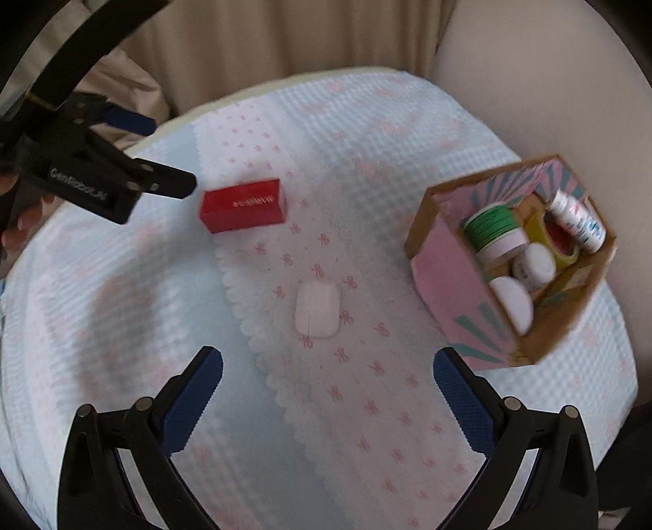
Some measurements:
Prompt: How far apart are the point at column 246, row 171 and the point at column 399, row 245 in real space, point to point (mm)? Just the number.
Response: 240

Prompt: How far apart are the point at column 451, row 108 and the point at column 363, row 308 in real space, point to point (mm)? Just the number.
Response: 500

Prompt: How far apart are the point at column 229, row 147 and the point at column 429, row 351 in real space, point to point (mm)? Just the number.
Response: 419

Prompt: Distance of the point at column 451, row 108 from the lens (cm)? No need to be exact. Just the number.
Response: 41

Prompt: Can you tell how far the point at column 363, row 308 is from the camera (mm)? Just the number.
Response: 254

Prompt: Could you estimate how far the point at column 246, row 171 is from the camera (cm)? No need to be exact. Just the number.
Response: 33

